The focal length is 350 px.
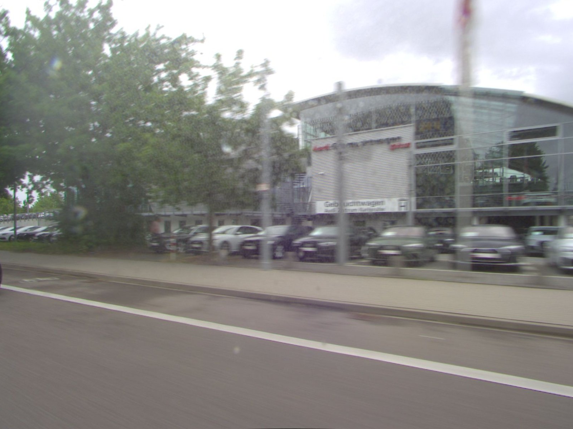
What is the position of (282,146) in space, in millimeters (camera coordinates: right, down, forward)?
(-146, -2551, 13656)

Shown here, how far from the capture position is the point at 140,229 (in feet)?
65.5

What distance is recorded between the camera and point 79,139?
1317cm

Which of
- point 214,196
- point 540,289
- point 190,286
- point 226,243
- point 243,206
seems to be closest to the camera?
point 540,289

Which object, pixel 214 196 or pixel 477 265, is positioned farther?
pixel 214 196

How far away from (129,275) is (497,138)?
36812 mm

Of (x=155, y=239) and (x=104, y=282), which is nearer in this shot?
(x=104, y=282)

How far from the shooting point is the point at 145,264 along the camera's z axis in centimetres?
1214

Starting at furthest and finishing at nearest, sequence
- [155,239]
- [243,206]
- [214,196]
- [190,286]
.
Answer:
[155,239], [214,196], [243,206], [190,286]

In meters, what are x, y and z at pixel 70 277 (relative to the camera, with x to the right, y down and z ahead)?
(-6.47, 1.82, 10.57)

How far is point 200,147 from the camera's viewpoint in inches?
445

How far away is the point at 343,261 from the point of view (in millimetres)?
11737

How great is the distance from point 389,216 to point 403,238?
54.4 ft

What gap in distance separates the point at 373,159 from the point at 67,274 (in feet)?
75.5

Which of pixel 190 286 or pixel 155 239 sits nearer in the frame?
pixel 190 286

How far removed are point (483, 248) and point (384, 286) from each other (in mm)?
4135

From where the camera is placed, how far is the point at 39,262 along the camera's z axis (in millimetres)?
13418

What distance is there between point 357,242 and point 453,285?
6827 millimetres

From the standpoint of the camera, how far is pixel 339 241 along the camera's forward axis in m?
11.8

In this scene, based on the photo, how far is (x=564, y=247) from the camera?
9.49m

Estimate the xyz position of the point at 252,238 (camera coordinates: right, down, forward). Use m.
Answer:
(-1.39, 0.97, 14.44)

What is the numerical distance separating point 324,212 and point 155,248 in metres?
15.6

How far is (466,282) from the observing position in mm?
7791
